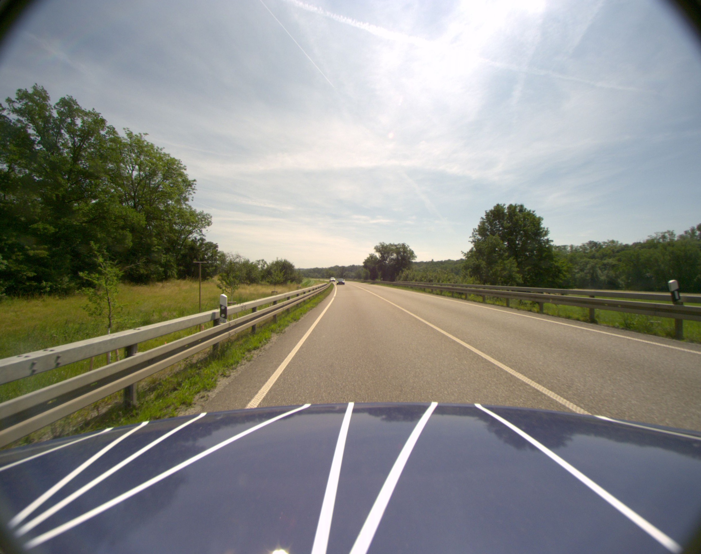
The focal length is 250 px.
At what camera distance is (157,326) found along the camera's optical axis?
18226mm

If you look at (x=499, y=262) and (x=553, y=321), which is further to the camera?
(x=499, y=262)

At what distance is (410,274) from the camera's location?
142 ft

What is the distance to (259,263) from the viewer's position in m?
67.3

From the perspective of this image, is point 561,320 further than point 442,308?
No

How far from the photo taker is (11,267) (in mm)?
20082

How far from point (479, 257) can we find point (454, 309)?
91.1 feet

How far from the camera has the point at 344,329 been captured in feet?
26.4

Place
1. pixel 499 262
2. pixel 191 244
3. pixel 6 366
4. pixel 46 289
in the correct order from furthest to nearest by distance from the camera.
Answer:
pixel 191 244 → pixel 499 262 → pixel 46 289 → pixel 6 366

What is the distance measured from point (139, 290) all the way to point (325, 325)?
3312 cm

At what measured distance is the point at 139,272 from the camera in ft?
110

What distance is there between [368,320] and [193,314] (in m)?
19.7

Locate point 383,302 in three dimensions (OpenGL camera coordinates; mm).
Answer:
(2021, -1450, -15626)

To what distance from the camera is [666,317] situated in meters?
5.66

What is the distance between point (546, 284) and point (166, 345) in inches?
2037

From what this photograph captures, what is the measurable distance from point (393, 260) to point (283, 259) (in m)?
28.5

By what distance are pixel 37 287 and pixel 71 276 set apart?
2.93 m

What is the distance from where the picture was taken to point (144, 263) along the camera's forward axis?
115ft

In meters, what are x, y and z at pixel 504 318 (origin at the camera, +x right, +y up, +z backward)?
(5.56, -1.41, -8.98)

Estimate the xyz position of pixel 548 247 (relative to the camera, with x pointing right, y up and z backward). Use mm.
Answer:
(35471, 5865, -44308)

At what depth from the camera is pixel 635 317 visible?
20.4 feet

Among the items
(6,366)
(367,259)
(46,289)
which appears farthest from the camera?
(367,259)

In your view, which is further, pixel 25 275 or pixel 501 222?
pixel 501 222
